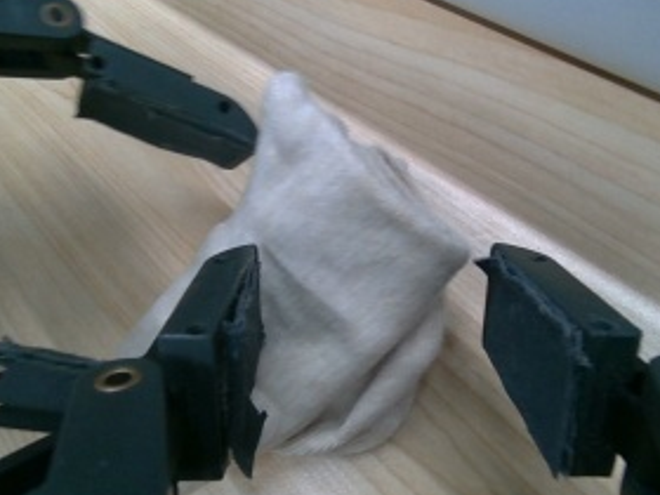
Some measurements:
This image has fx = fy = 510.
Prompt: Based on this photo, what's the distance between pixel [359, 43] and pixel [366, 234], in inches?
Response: 4.1 in.

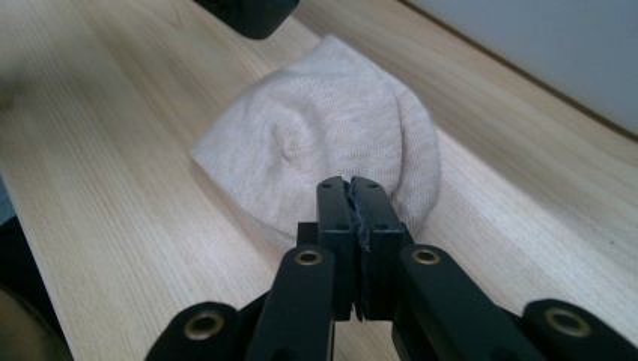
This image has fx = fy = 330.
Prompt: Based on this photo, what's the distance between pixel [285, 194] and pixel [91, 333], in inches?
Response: 4.0 in.

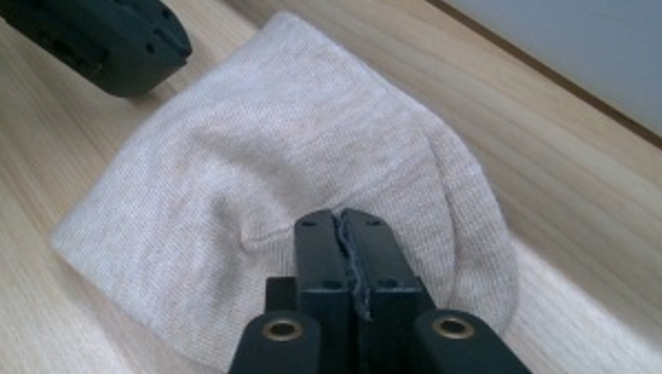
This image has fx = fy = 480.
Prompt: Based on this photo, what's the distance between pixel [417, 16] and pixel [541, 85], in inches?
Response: 1.7 in.

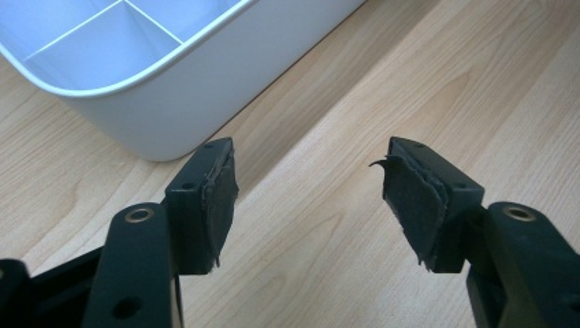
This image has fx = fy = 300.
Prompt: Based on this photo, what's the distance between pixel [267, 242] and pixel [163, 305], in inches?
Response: 4.8 in.

